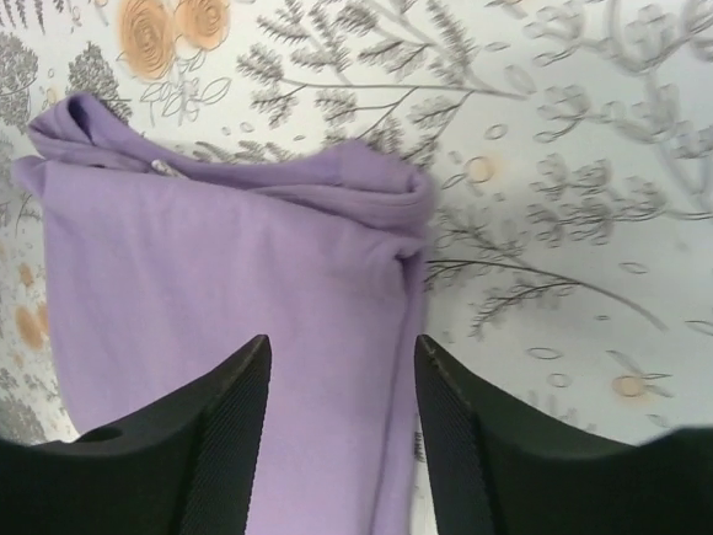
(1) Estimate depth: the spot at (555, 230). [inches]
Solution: 6.4 in, roughly.
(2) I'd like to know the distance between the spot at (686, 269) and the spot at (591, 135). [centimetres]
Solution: roughly 4.9 cm
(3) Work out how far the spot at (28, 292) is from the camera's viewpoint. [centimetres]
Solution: Somewhere near 37.5 cm.
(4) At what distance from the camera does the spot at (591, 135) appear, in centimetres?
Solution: I'd estimate 14.9 cm.
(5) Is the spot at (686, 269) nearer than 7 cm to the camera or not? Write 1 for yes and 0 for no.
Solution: 0
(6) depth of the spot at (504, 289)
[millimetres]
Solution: 177 mm, roughly.
